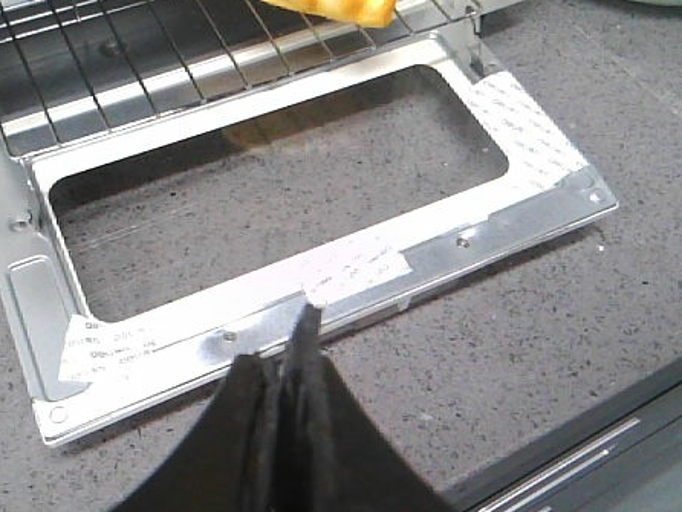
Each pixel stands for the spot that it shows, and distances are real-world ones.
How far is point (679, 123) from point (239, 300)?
290 millimetres

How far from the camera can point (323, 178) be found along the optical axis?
0.42 meters

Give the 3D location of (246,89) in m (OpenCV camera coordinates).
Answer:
(-0.050, -0.088, 0.395)

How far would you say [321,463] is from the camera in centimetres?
9.0

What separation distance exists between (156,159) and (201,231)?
0.188ft

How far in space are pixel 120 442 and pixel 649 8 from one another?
433 millimetres

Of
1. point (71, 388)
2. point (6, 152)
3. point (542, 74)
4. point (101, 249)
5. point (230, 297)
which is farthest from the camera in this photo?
point (542, 74)

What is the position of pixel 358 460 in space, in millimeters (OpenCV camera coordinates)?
(2, 25, 91)

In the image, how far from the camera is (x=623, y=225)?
41.2 cm

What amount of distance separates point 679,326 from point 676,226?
6.2 cm

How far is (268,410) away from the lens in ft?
0.37

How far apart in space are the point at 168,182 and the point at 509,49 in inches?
9.25

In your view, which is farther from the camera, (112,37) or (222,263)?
(112,37)

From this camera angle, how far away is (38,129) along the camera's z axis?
14.55 inches

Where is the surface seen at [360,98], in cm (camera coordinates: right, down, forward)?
(1.1, -9.5, 45.5)

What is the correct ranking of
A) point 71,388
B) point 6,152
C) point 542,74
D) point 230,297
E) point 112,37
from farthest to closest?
point 542,74
point 112,37
point 6,152
point 230,297
point 71,388

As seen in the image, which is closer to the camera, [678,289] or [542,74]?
[678,289]

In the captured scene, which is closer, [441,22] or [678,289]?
[678,289]

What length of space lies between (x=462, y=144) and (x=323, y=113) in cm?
8.3

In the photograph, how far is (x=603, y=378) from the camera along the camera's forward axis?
1.177 feet

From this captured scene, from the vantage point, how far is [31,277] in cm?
32.7

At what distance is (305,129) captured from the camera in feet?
1.44

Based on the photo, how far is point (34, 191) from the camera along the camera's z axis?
34.9cm
